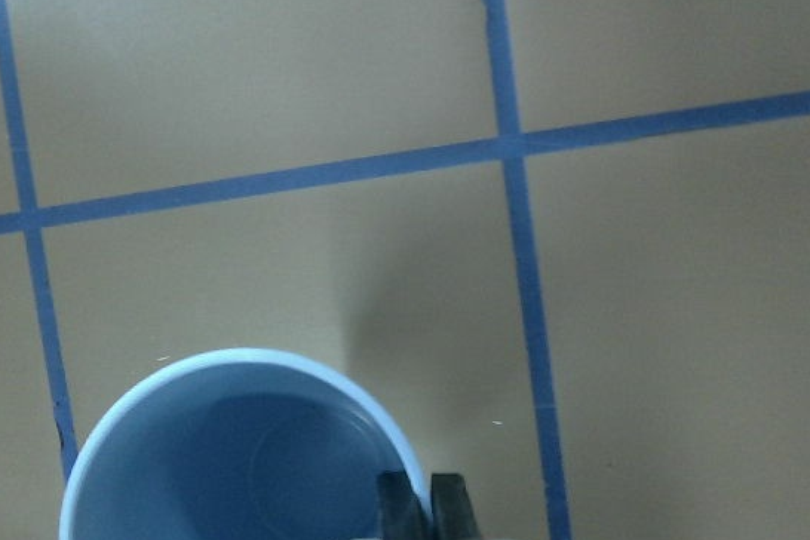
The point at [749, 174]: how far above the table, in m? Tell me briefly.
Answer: Measured up from the table, the point at [749, 174] is at 0.000m.
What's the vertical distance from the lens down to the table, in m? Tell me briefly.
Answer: The camera is 0.318m above the table.
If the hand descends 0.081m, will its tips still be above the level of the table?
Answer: Yep.
